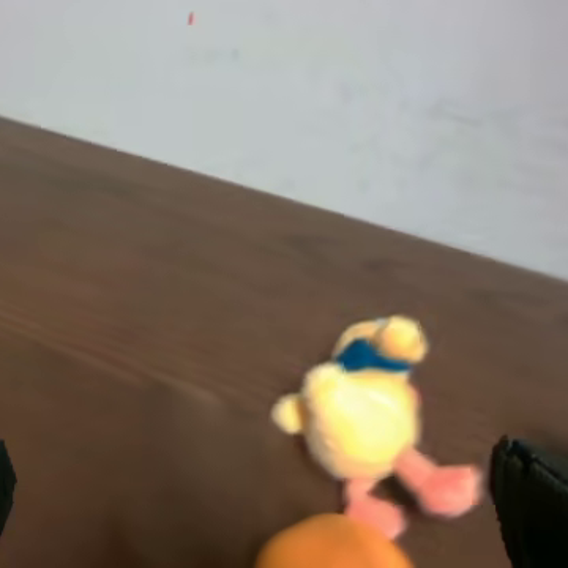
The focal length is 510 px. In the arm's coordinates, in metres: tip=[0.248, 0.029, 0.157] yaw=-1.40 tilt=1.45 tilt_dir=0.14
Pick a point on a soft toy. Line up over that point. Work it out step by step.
Soft toy: at (354, 411)
Spot straight below the gripper: below the picture
Error right in the picture ~ 0.084 m
Error up in the picture ~ 0.132 m
Picture right, in the arm's axes = (cos(yaw), sin(yaw)) = (cos(-1.40), sin(-1.40)) = (0.170, -0.985)
Picture up, in the arm's axes = (-sin(yaw), cos(yaw)) = (0.985, 0.170)
Move = error right * picture right + error up * picture up = 0.084 * (0.170, -0.985) + 0.132 * (0.985, 0.170) = (0.144, -0.060) m
New position = tip + move = (0.248, 0.029) + (0.144, -0.060) = (0.392, -0.031) m
Distance to move = sqrt(0.144**2 + (-0.060)**2) = 0.156 m
Lined up before the move (within 0.02 m)? 0.156 >= 0.02, so no
